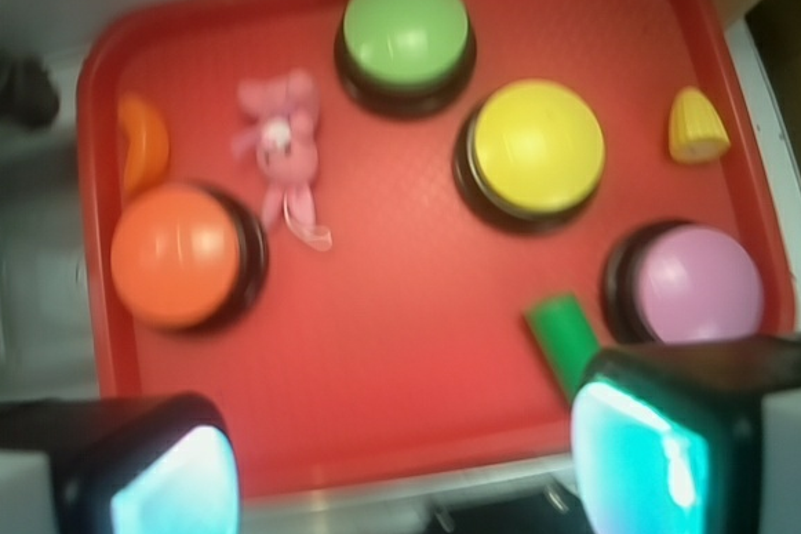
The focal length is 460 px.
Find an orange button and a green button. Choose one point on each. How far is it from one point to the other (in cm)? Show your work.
Orange button: at (175, 253), depth ≈ 23.7 cm
Green button: at (406, 25), depth ≈ 24.7 cm
Gap across the image ≈ 17.5 cm
Depth gap = 24.7 - 23.7 = 1.0 cm
Distance = √(gap across the image² + depth gap²) = √(17.5² + 1.0²) = 17.5 cm
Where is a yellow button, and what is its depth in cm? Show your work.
Pixel: (536, 142)
Edges: (489, 98), (586, 195)
Size in the image = √((586 - 489)² + (195 - 98)²) = 137 px
True size ≈ 7.3 cm
Depth = focal length · true size / size in the image = 460 · 7.3 / 137 = 24.5 cm
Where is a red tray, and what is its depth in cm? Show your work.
Pixel: (381, 362)
Edges: (89, 265), (759, 163)
Size in the image = √((759 - 89)² + (265 - 163)²) = 678 px
True size ≈ 40.5 cm
Depth = focal length · true size / size in the image = 460 · 40.5 / 678 = 27.5 cm
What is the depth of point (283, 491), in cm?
24.8
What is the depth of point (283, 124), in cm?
24.6
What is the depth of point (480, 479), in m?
0.252
